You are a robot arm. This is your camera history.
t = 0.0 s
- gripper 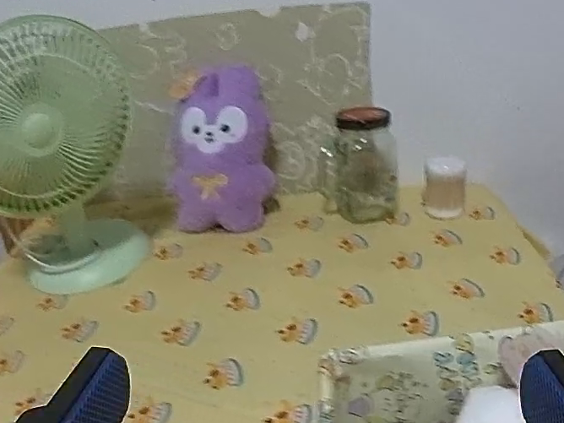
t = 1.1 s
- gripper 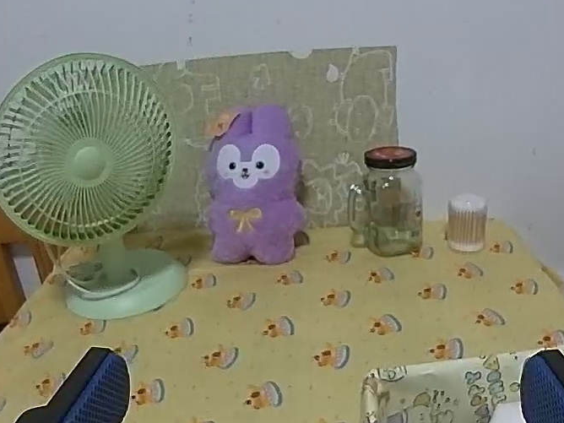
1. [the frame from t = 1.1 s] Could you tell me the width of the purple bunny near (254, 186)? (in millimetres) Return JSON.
{"value_mm": 127}
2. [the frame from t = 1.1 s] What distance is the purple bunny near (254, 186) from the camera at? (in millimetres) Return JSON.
{"value_mm": 702}
